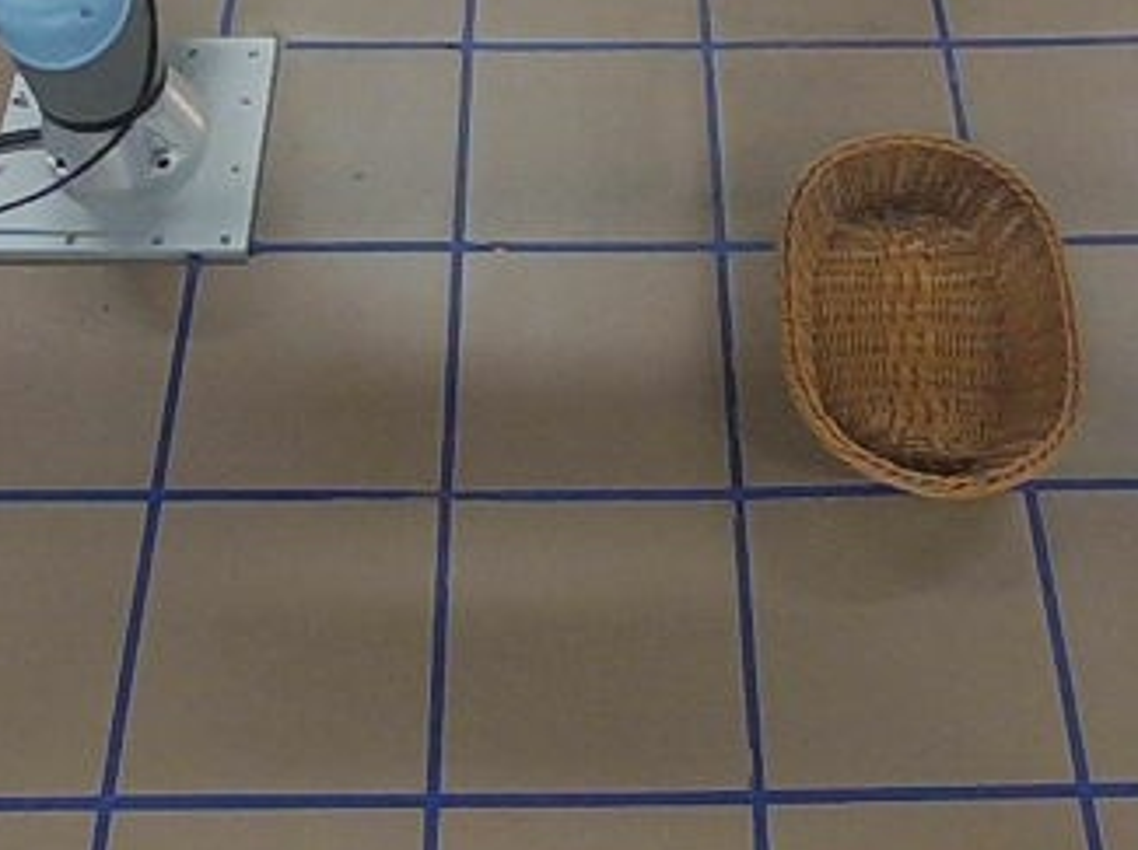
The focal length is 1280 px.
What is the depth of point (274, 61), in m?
1.286
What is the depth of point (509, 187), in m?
1.218
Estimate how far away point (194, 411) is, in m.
1.105
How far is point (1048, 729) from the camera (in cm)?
97.1
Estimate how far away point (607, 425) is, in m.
1.093
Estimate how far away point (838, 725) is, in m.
0.971
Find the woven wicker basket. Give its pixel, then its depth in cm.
(929, 281), 114.1 cm
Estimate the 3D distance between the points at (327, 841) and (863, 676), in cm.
41.8
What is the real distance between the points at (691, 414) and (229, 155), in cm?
50.4
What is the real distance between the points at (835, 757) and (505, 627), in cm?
26.7
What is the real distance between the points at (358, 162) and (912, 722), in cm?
69.8
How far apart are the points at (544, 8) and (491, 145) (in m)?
0.180
